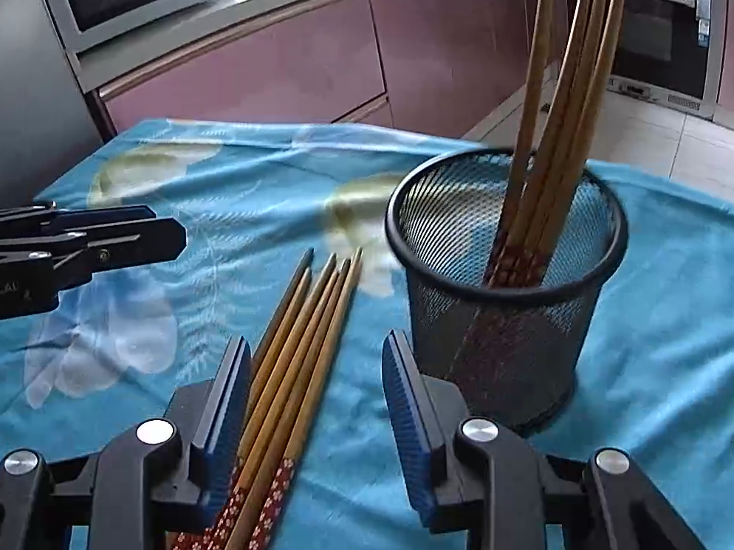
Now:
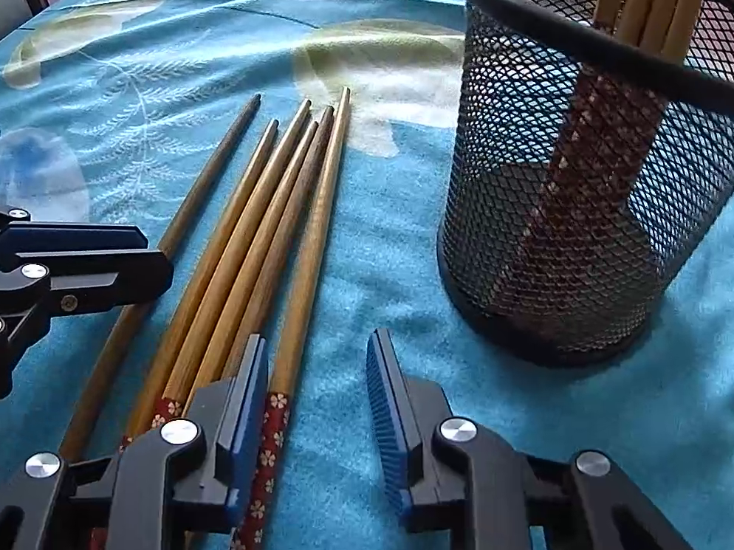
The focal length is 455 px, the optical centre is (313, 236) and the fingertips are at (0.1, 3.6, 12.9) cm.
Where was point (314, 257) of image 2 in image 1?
[326, 364]
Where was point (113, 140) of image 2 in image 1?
[191, 278]
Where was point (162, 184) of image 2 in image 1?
[229, 316]
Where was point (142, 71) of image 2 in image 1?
[208, 220]
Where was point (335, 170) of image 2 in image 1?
[346, 305]
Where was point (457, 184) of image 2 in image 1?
[415, 310]
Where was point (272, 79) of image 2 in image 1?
[308, 232]
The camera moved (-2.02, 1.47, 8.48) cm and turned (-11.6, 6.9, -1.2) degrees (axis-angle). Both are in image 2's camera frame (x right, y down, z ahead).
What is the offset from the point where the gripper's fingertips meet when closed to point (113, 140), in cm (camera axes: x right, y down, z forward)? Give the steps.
Same point in image 1: (191, 278)
Lens distortion: too large to triangulate
Depth ≈ 21.4 cm
Right of the camera ≈ -10.3 cm
Down from the camera ≈ -4.9 cm
Offset = (right, down, depth) − fingertips = (-10.3, -4.9, 21.4) − (0.1, 3.6, 12.9) = (-10.4, -8.5, 8.5) cm
Is that point where the fingertips would close? no
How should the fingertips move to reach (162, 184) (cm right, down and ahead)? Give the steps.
Same point in image 1: (229, 316)
Lens distortion: too large to triangulate
Depth ≈ 18.8 cm
Right of the camera ≈ -6.5 cm
Down from the camera ≈ -2.2 cm
Offset = (right, down, depth) − fingertips = (-6.5, -2.2, 18.8) − (0.1, 3.6, 12.9) = (-6.6, -5.8, 5.9) cm
Is that point where the fingertips would close? no
